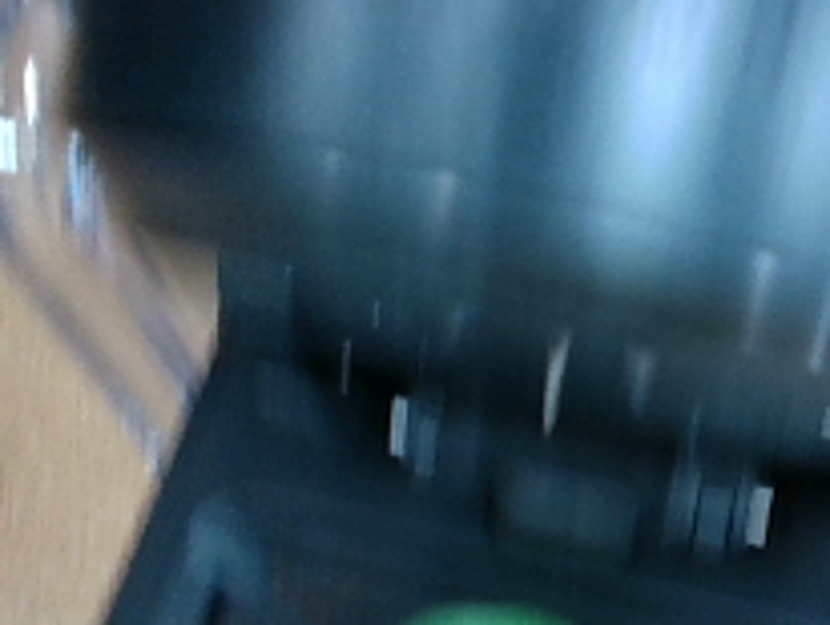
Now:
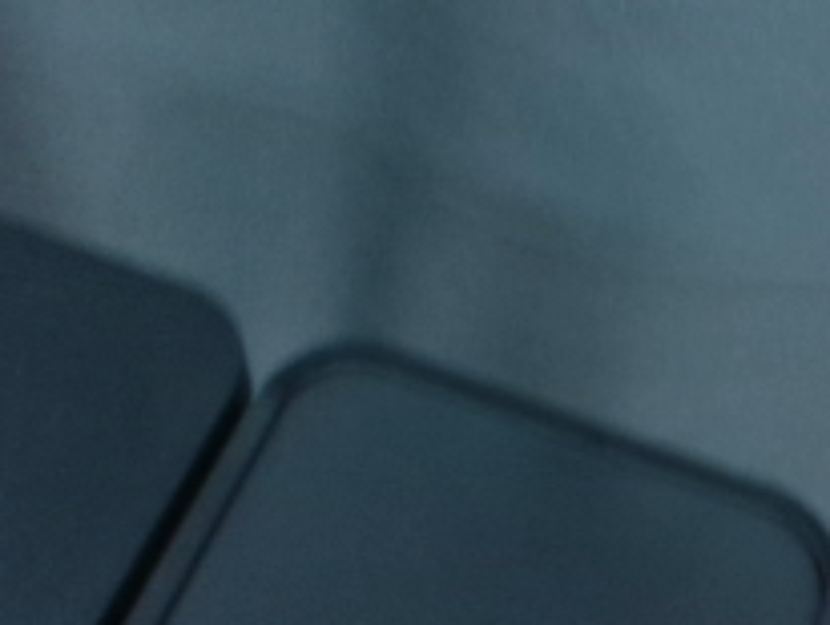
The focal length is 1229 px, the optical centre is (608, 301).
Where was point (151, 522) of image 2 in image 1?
out of view
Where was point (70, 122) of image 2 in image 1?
out of view
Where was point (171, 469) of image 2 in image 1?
out of view
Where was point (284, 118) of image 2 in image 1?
out of view
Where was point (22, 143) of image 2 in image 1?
out of view
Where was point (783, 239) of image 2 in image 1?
out of view
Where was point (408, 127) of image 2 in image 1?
out of view
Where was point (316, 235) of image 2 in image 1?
out of view
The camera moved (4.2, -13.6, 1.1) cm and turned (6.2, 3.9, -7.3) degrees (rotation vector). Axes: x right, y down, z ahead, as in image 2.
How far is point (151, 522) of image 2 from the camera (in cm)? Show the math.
In image 1: out of view, so can't triangulate
Depth by eye ≈ 22.3 cm
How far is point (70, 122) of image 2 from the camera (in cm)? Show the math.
In image 1: out of view, so can't triangulate
Depth by eye ≈ 43.5 cm
